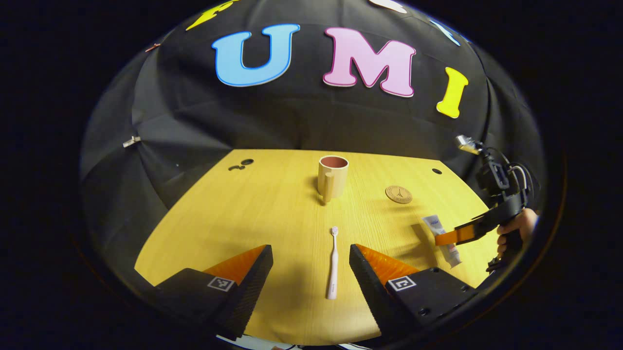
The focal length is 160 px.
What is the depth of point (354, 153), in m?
0.685
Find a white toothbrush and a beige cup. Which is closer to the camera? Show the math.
White toothbrush: pixel (332, 294), depth ≈ 17.9 cm
Beige cup: pixel (332, 163), depth ≈ 43.8 cm
Compare the depths: 17.9 < 43.8
Closer to the camera: white toothbrush
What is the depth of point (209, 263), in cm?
21.4
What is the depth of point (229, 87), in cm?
42.5
